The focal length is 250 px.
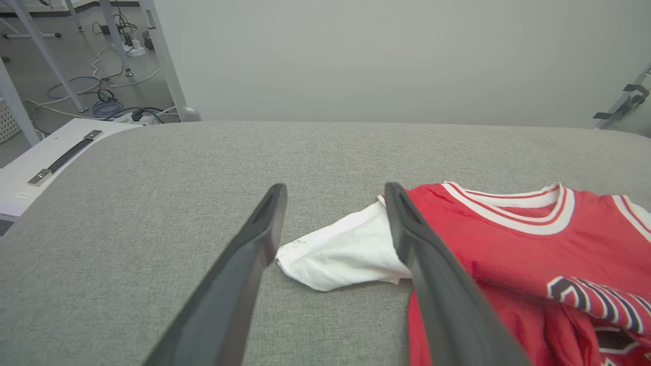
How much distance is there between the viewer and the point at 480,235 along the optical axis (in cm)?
21.5

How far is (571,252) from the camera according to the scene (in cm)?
22.4

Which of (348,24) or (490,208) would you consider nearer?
(490,208)

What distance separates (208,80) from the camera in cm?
56.8

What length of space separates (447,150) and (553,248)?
0.557 feet

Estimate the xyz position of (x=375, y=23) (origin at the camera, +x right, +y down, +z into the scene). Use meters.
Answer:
(0.103, -0.309, 0.502)

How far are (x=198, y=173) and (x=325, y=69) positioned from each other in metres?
0.39

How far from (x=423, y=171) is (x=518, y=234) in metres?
0.12

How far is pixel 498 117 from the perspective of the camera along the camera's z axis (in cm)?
67.7

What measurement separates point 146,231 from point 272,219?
214 mm

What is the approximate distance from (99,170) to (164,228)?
0.15 m

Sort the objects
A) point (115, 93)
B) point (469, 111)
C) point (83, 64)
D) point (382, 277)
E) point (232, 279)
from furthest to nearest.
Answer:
point (83, 64)
point (115, 93)
point (469, 111)
point (382, 277)
point (232, 279)

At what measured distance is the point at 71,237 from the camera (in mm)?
227

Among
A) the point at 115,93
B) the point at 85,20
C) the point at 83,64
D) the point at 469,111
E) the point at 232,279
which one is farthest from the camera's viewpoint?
the point at 85,20

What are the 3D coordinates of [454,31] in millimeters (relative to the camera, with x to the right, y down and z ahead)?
(276, -305, 518)

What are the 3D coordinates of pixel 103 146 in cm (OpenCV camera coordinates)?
(-31.4, -4.1, 34.3)

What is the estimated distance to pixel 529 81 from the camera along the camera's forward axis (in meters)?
0.60

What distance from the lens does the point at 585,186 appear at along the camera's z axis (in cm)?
31.4

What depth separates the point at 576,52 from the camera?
55.7 cm

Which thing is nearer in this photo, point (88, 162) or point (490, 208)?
point (490, 208)

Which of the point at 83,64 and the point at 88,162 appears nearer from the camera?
the point at 88,162

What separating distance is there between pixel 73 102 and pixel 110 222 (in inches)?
49.28

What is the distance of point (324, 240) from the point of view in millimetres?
217
